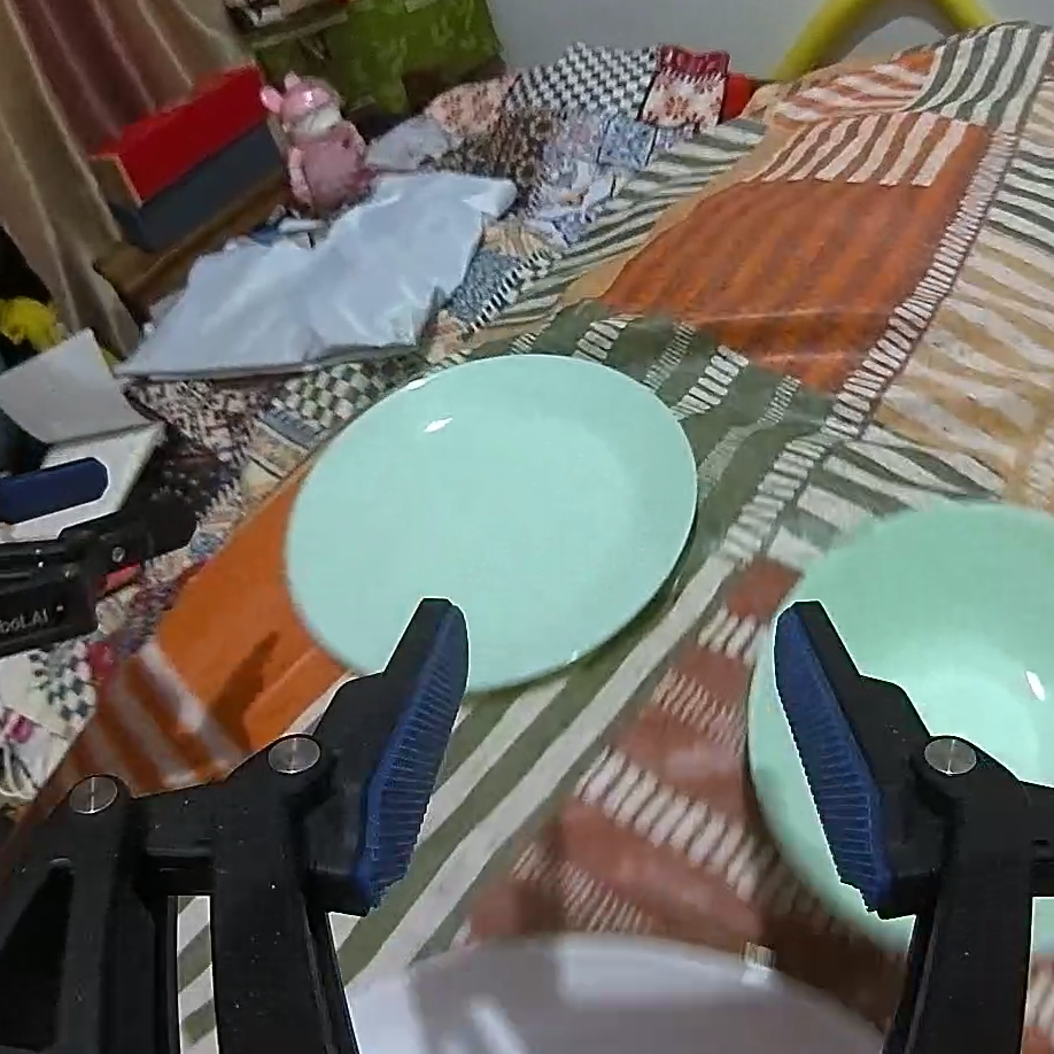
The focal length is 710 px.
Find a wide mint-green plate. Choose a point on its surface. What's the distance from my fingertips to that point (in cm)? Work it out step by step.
Where the fingertips would meet: at (620, 644), depth: about 12.9 cm
Wide mint-green plate: at (524, 490), depth: about 31.9 cm
Ahead = object depth - fingertip depth = 31.9 - 12.9 = 19.0 cm
Right of the fingertips: about -4.2 cm
Down from the fingertips: about -1.7 cm
Total distance = sqrt(ahead^2 + right^2 + down^2) = sqrt(19.0^2 + (-4.2)^2 + (-1.7)^2) = 19.5 cm
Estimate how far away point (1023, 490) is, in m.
0.293
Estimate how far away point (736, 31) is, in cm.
136.5
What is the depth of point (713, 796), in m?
0.205
